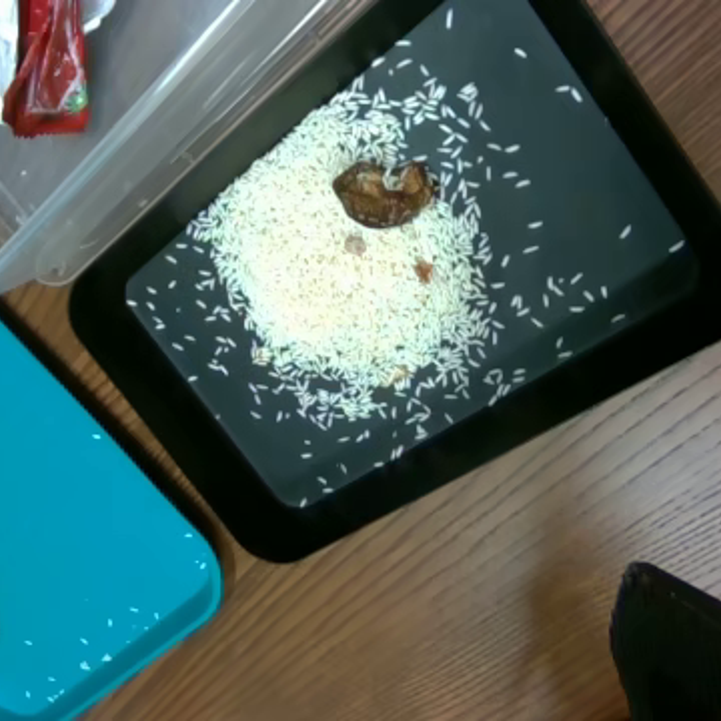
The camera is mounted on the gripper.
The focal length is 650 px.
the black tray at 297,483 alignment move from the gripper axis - left by 2 millimeters and down by 151 millimeters
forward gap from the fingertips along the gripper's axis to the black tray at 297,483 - 240 millimeters
